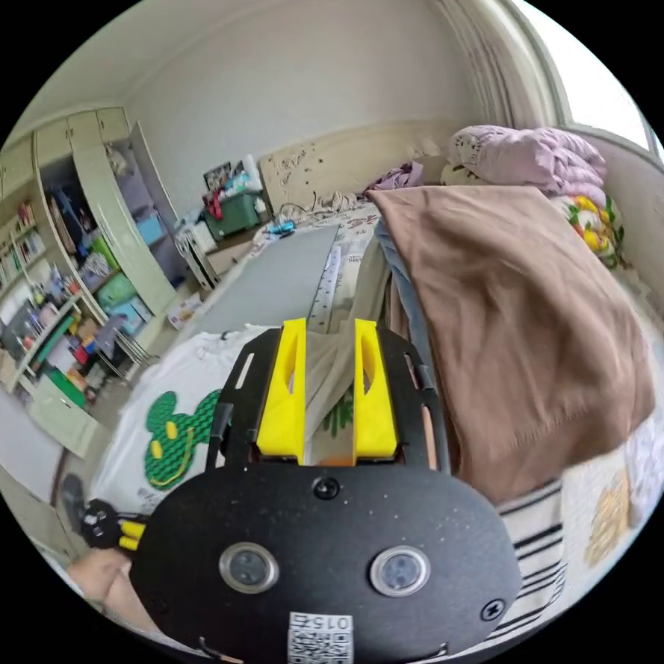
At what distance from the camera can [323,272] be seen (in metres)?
0.687

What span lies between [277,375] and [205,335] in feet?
1.988

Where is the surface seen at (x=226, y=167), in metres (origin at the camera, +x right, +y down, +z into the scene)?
(-1.016, -1.581, 1.490)

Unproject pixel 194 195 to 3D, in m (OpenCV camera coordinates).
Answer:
(-1.479, -1.459, 1.667)

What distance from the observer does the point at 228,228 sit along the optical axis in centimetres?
162.1

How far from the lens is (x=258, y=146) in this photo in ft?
4.521

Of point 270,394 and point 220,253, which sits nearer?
point 270,394

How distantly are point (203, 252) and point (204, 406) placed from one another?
1766 mm

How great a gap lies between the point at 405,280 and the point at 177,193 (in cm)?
270.6

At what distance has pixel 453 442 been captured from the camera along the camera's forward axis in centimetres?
13.0

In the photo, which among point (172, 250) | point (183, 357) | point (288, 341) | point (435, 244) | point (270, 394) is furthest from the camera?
point (172, 250)

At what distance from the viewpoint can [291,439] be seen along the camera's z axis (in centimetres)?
6.2

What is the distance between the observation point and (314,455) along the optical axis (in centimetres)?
28.0

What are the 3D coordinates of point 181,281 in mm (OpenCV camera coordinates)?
(-2028, -669, 2348)

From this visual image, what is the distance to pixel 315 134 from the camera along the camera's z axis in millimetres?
1310

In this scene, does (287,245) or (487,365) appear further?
(287,245)

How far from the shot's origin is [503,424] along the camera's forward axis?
0.369ft

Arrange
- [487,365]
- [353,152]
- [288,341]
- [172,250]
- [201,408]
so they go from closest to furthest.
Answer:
[288,341]
[487,365]
[201,408]
[353,152]
[172,250]

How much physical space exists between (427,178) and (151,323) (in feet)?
9.877

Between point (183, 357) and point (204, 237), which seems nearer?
point (183, 357)

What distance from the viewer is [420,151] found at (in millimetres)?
1279

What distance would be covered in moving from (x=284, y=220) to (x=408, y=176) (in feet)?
3.164

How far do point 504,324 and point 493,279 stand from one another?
0.041 metres
